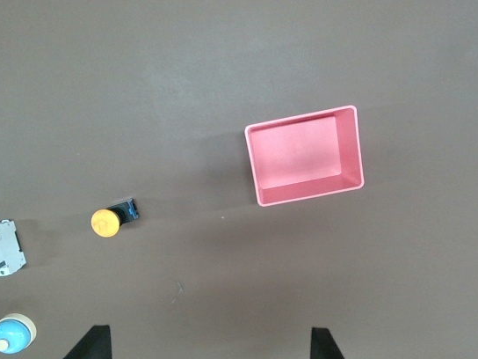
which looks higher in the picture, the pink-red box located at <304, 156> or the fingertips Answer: The pink-red box located at <304, 156>
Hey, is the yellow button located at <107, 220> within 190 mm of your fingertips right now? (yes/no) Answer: No
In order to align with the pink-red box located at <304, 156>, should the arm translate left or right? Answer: right
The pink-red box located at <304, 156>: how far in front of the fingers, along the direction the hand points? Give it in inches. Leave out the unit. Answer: 14.2
